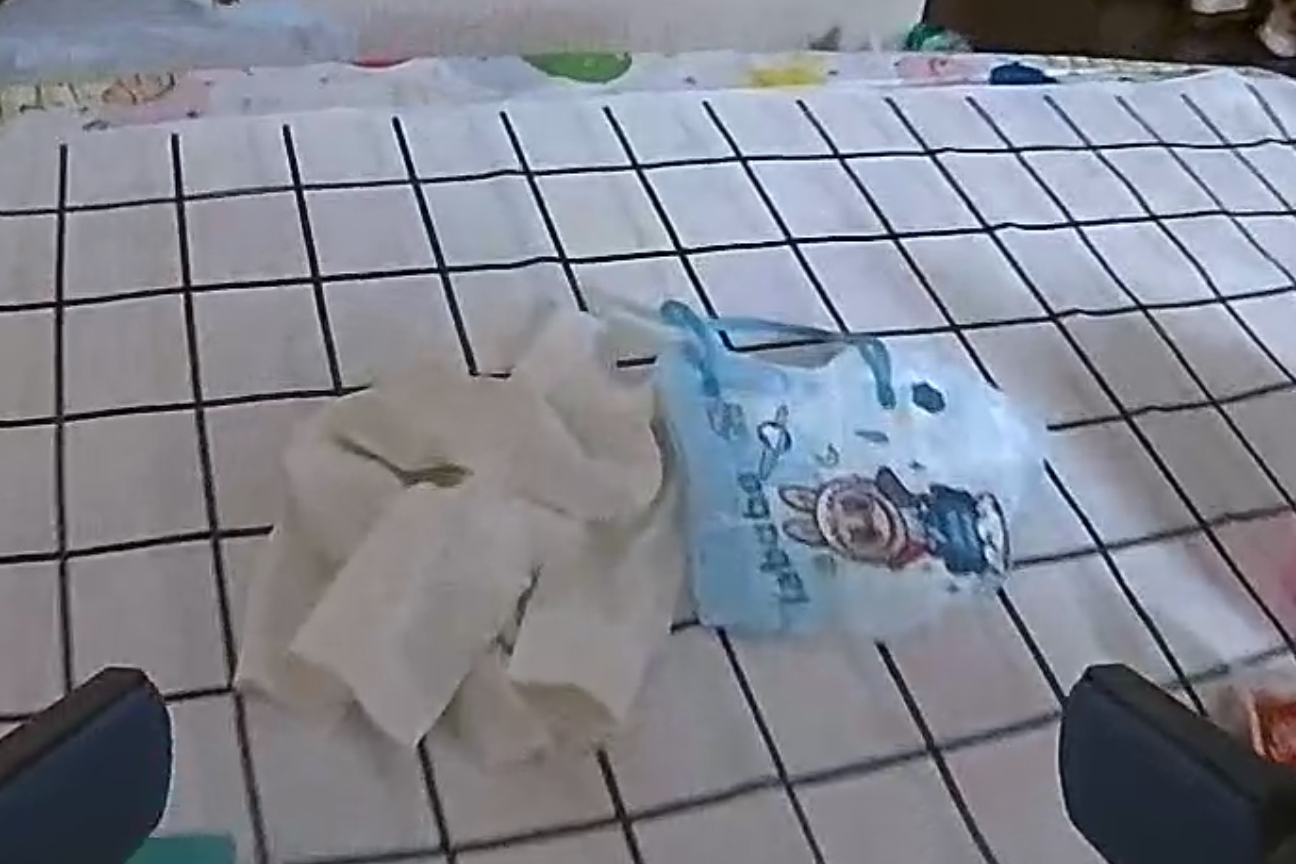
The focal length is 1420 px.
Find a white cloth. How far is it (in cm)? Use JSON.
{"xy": [480, 548], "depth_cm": 31.7}
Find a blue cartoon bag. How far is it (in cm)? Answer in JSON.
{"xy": [857, 487], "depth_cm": 36.0}
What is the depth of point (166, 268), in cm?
40.1
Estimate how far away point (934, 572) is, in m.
0.346
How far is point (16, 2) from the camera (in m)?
0.876
